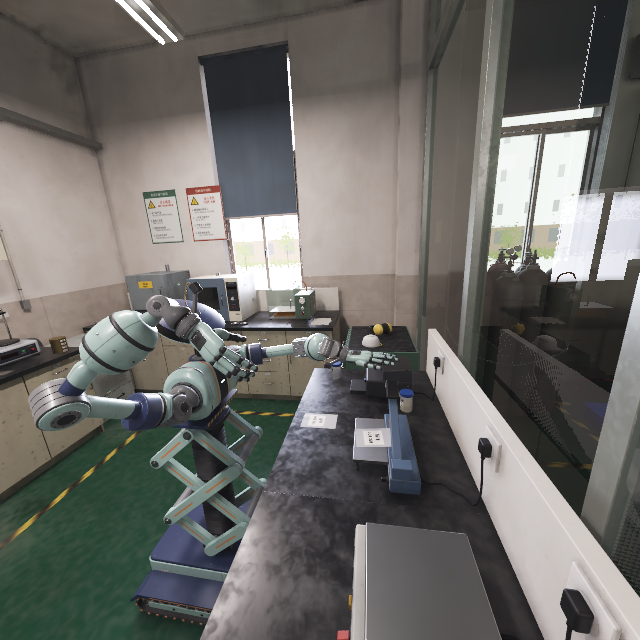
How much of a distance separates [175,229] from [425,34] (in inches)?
119.73

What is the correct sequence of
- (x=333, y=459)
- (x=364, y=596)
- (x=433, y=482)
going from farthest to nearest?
1. (x=333, y=459)
2. (x=433, y=482)
3. (x=364, y=596)

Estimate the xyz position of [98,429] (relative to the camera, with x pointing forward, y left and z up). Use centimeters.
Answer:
(259.1, 202.7, -100.2)

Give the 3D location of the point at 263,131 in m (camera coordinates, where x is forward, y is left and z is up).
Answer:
(2.924, 0.583, 1.946)

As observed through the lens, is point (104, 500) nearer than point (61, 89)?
Yes

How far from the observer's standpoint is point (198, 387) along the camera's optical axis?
1020mm

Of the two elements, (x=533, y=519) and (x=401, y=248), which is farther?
(x=401, y=248)

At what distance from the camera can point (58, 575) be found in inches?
56.92

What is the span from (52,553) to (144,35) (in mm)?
4227

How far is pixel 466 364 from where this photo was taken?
1.520m

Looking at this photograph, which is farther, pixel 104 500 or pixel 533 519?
pixel 104 500

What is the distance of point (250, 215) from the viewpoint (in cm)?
317.5

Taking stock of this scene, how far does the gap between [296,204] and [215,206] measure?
3.058ft

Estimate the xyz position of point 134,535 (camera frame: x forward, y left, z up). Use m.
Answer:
(1.630, 1.068, -1.240)

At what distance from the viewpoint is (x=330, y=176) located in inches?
114.56

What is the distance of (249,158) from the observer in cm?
301.8

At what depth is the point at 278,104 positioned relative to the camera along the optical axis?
9.301ft

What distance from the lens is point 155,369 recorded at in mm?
3068

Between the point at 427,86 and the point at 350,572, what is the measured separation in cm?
315.4

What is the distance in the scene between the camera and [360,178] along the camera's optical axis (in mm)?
2869

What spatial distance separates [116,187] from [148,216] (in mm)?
489

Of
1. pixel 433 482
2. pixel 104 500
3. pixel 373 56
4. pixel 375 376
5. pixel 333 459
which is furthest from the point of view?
pixel 373 56

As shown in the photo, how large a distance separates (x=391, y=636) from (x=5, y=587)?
207.1 cm
